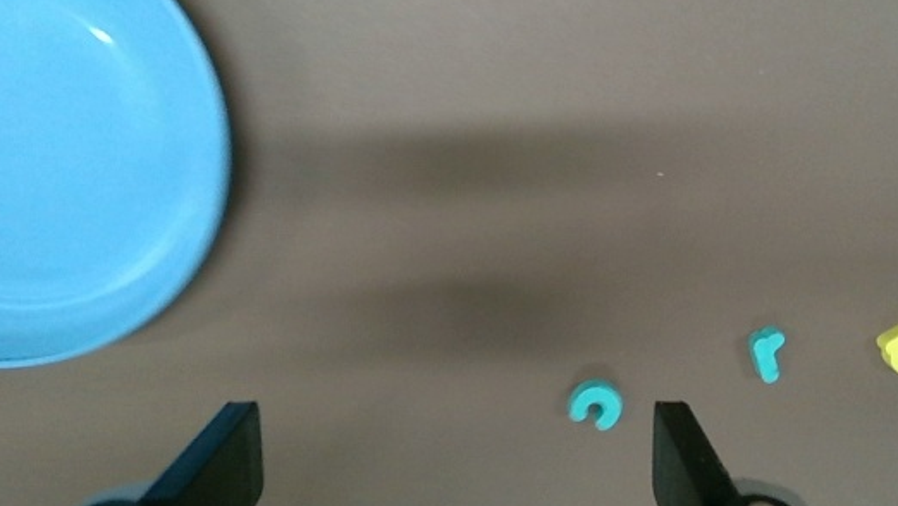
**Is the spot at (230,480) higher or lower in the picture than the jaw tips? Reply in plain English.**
The spot at (230,480) is lower in the picture.

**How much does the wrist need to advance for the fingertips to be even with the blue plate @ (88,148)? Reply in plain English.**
About 12.8 cm.

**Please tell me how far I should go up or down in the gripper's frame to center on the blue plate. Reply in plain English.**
Approximately 5.8 cm up.

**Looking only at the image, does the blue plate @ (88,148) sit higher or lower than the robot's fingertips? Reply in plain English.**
In the image, the blue plate @ (88,148) appears higher than the robot's fingertips.

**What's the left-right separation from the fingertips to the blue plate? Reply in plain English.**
For the blue plate: 16.9 cm left.

